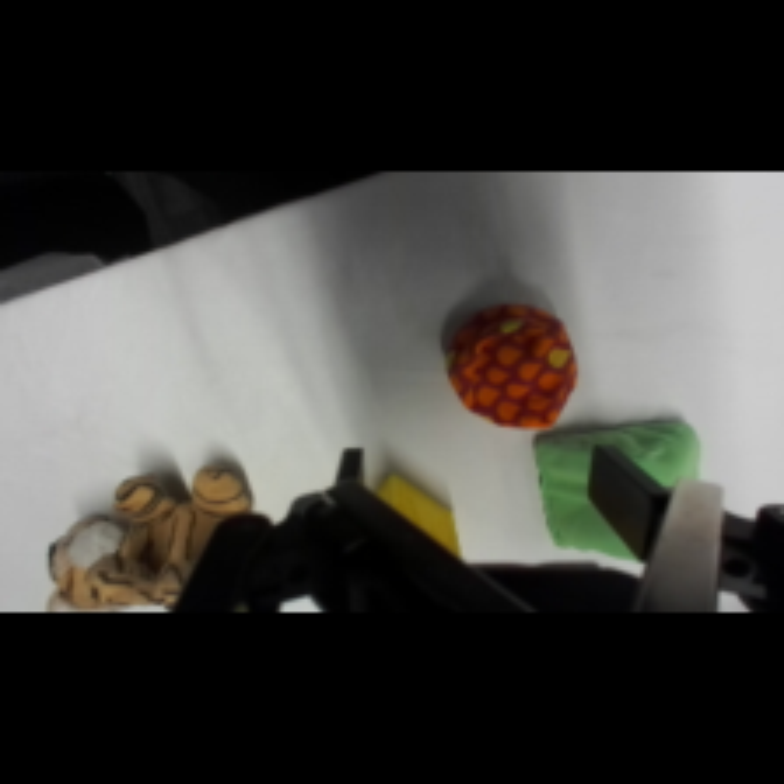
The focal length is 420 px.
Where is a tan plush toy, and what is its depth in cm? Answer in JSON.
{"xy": [148, 533], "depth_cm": 27.8}
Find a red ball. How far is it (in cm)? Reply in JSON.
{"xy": [512, 365], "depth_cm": 23.2}
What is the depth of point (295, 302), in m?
0.267
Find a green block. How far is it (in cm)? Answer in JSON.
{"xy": [565, 491], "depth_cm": 27.7}
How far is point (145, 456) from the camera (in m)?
0.298
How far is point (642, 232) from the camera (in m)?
0.249
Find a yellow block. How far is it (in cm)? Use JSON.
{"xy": [421, 509], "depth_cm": 28.3}
